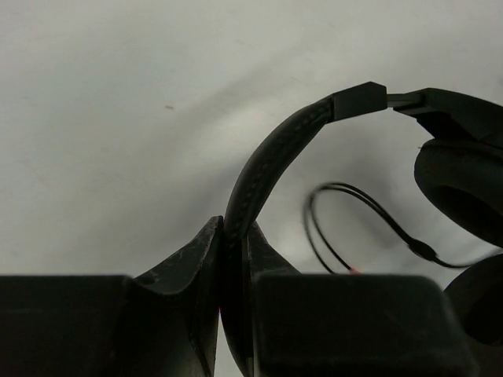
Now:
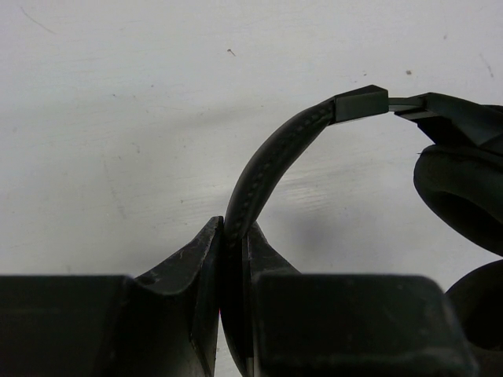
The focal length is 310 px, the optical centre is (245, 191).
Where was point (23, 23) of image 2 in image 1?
out of view
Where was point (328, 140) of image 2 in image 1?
[277, 24]
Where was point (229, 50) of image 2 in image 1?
out of view
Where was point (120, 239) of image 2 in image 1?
[63, 210]
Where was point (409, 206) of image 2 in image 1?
[401, 85]
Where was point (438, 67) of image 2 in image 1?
out of view
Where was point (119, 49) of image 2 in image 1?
out of view
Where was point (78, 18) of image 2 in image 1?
out of view
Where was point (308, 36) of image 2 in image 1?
out of view
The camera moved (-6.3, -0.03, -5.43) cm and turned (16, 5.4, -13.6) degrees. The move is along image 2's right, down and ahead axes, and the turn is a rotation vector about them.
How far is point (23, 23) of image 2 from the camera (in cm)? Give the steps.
In image 1: out of view, so can't triangulate
Depth by eye ≈ 29.4 cm
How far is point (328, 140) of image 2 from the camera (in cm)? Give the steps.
In image 1: (277, 24)
Lens distortion: small
Without the rotation = (277, 24) rotated by (-16, -5.4, 13.6) degrees = (271, 131)
Shift in x = 271 − 328 = -57 px
Pixels from centre = 271 − 245 = 26 px
Depth = (focal length × move right − pixels from centre × move ahead) / shift = (310 × (-6.3) − 26 × (-5.43)) / (-57) = (-1953 − (-141.18)) / (-57) = -1811.82 / (-57) = 31.8 cm
